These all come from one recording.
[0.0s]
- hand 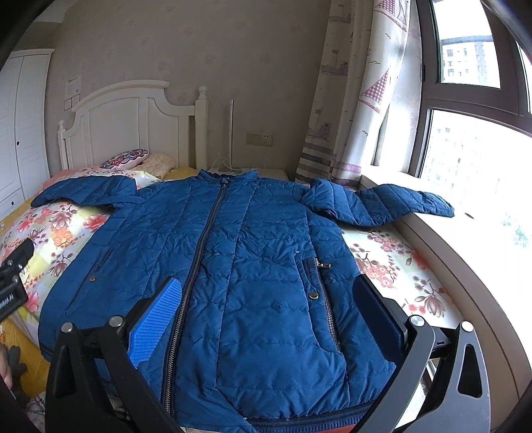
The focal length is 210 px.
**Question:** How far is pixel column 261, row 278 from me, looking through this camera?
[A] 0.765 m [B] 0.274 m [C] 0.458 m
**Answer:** [B]

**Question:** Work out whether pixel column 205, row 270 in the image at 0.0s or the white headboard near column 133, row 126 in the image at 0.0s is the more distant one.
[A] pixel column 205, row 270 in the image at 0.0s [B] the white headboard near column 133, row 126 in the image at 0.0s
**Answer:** [B]

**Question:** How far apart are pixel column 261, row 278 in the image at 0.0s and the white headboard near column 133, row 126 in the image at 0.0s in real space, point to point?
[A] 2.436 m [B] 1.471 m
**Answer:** [B]

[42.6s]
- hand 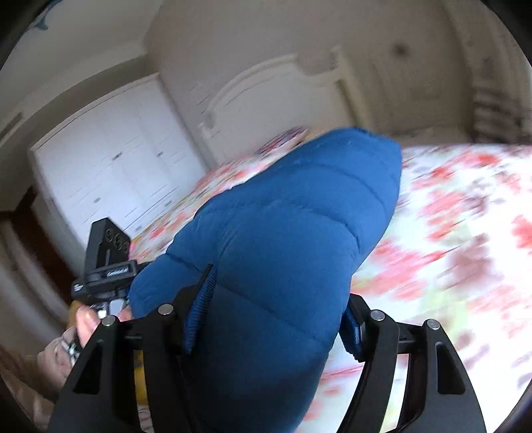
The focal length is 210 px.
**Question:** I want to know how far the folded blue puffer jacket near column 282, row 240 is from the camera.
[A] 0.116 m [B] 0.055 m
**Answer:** [A]

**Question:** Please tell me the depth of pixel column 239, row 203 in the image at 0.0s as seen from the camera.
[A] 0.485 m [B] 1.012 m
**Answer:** [A]

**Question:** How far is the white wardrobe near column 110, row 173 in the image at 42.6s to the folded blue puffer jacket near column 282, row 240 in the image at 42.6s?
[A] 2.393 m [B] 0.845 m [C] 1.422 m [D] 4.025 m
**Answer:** [A]

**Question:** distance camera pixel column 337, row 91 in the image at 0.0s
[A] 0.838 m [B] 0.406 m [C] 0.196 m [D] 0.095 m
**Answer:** [A]

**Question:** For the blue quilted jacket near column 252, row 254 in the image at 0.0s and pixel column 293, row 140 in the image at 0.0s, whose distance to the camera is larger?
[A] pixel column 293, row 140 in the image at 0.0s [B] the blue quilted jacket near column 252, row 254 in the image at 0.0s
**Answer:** [A]

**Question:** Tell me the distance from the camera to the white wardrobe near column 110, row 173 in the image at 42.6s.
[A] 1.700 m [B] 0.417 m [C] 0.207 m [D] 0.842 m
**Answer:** [A]

